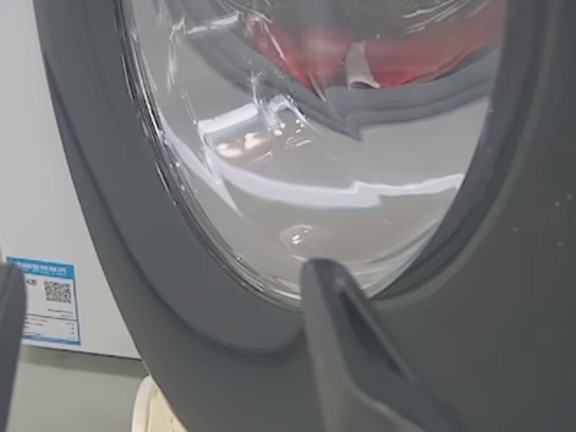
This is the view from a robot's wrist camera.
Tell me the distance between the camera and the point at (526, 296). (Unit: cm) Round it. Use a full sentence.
From the viewpoint of this photo, the point at (526, 296) is 15 cm away.
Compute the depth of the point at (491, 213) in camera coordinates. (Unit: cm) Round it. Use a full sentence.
The point at (491, 213) sits 15 cm from the camera.
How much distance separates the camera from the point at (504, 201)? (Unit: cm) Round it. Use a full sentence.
The point at (504, 201) appears at a camera distance of 15 cm.
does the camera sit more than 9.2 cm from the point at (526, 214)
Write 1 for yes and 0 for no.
1
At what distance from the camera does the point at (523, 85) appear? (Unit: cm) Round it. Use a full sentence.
The point at (523, 85) has a depth from the camera of 14 cm.
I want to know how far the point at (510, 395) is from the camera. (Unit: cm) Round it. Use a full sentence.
In this image, the depth of the point at (510, 395) is roughly 16 cm.
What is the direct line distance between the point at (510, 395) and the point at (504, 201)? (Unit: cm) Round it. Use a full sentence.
The vector from the point at (510, 395) to the point at (504, 201) has a length of 4 cm.
